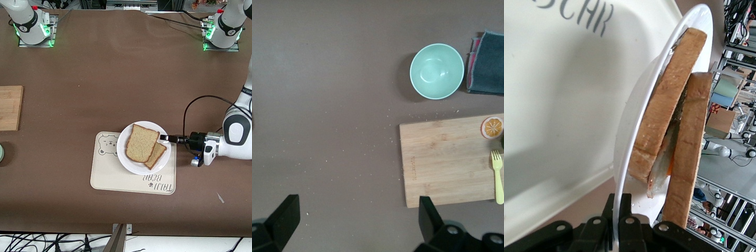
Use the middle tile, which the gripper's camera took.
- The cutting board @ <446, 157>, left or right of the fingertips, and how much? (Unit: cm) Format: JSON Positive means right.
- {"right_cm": 20.2}
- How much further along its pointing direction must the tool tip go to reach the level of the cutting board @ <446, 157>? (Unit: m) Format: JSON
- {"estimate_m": 0.356}
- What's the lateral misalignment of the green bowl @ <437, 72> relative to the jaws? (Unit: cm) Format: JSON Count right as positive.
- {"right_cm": 16.3}
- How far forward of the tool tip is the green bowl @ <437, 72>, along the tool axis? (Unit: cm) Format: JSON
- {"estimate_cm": 33.8}
